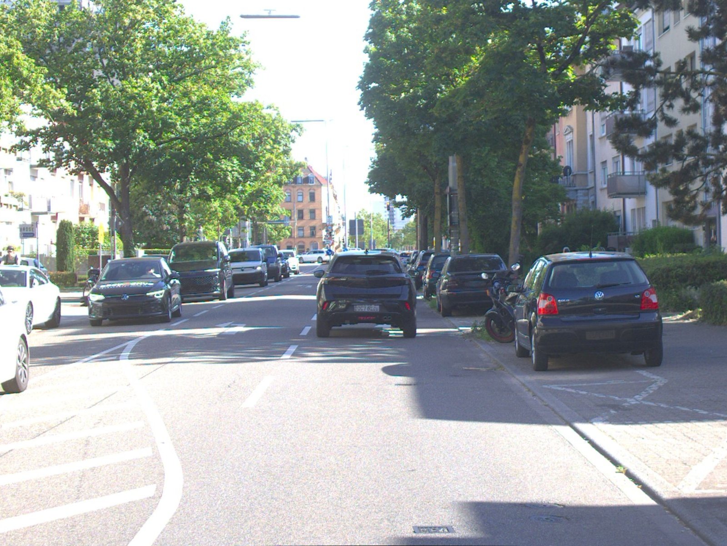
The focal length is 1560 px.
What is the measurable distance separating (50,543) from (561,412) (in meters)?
7.46

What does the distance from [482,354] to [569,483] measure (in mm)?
12784

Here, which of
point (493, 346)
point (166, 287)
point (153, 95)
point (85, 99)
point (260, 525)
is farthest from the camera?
point (85, 99)

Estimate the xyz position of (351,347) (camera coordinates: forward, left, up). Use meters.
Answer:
(24.43, 0.19, -1.17)

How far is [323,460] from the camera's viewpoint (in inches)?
446

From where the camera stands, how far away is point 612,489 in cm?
1009

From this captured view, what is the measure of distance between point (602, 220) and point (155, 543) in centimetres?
6980

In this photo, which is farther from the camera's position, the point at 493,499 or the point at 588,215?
the point at 588,215

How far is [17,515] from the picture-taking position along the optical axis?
9021mm

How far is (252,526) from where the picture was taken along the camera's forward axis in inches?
343

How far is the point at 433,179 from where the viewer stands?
67086 millimetres

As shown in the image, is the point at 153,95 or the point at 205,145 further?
the point at 205,145

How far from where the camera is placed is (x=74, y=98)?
5140 cm

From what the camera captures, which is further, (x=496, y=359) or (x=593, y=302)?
(x=496, y=359)

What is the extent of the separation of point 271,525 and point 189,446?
374 centimetres

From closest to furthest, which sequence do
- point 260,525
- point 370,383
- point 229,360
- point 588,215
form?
point 260,525, point 370,383, point 229,360, point 588,215

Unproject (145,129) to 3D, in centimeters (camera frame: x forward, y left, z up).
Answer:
(5417, 758, 494)

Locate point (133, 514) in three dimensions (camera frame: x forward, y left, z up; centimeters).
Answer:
(903, 133, -139)

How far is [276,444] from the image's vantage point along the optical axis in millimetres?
12320

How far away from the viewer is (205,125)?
171 feet

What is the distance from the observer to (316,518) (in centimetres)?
892

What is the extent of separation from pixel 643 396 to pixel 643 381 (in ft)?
5.01

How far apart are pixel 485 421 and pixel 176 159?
39.7 metres
